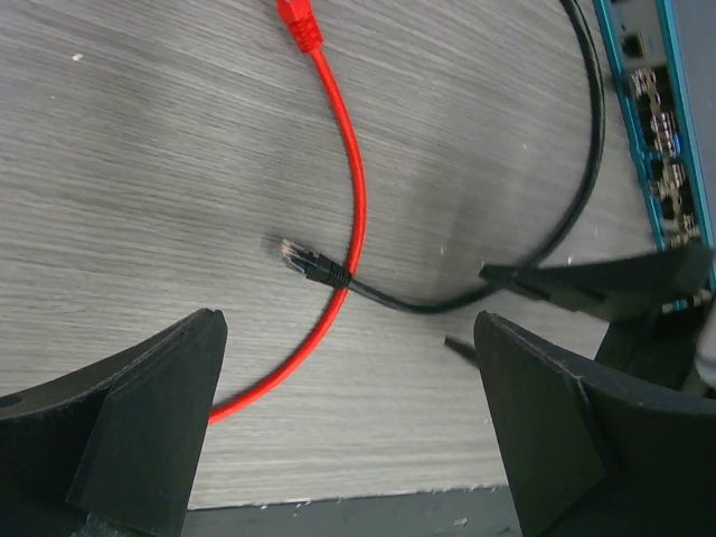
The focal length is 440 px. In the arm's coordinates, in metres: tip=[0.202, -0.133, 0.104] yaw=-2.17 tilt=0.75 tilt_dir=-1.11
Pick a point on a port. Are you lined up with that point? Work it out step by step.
Port: at (632, 44)
Going straight down, the gripper lands at: (277, 268)
Offset right in the image ≈ 0.220 m
Offset up in the image ≈ 0.127 m
Image right, in the arm's axes = (cos(yaw), sin(yaw)) = (cos(-2.17), sin(-2.17)) = (-0.564, -0.826)
Image up, in the arm's axes = (-sin(yaw), cos(yaw)) = (0.826, -0.564)
Move = offset right · image right + offset up · image up = 0.220 · (-0.564, -0.826) + 0.127 · (0.826, -0.564) = (-0.019, -0.253) m
Goal = tip + move = (0.202, -0.133) + (-0.019, -0.253) = (0.183, -0.386) m
Distance to move = √((-0.019)² + (-0.253)²) = 0.254 m
Lined up (within 0.02 m)? 0.254 ≥ 0.02, so no
